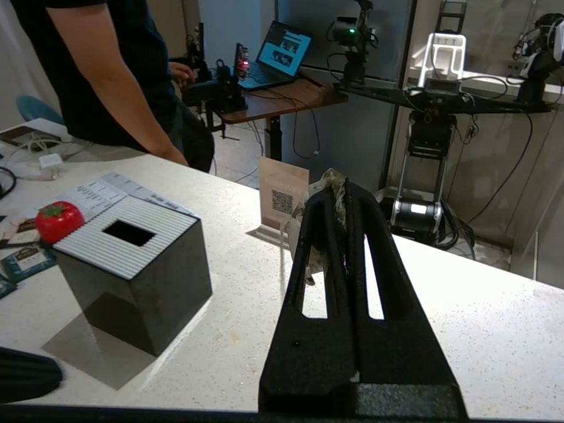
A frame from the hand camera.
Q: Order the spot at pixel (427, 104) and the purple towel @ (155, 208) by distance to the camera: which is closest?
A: Not visible
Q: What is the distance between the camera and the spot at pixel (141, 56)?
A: About 98.0 centimetres
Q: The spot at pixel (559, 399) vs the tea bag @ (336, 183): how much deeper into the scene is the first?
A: About 33.1 centimetres
